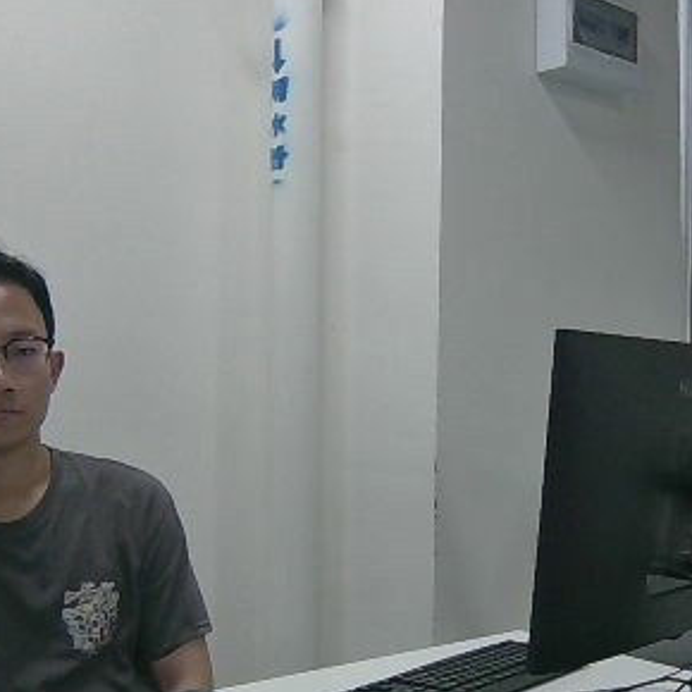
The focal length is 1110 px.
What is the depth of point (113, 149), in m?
2.42
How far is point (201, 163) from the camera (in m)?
2.55
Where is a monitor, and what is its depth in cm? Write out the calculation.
Position in the image: (664, 425)
Edge pixels: (640, 648), (669, 341)
Span in the image = √((669 - 640)² + (648 - 341)²) = 308 px
True span ≈ 31.7 cm
Depth = focal length × true span / span in the image = 1110 × 31.7 / 308 = 114.2 cm
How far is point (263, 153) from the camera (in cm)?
265.4
